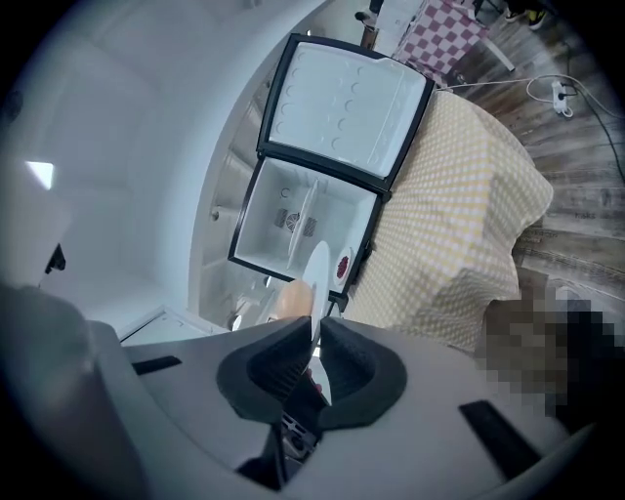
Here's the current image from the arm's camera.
Input: Where along the depth axis is the spot at (196, 309), counting from the camera? I need it in cm. Number only.
Output: 155.3
Input: From where the camera is, is the spot at (392, 198) the more distant one compared to the spot at (207, 147)? Answer yes or no.
Output: No
Input: Estimate the distance from the camera to the spot at (373, 214). I need it in cm. Number only.
Output: 49.0
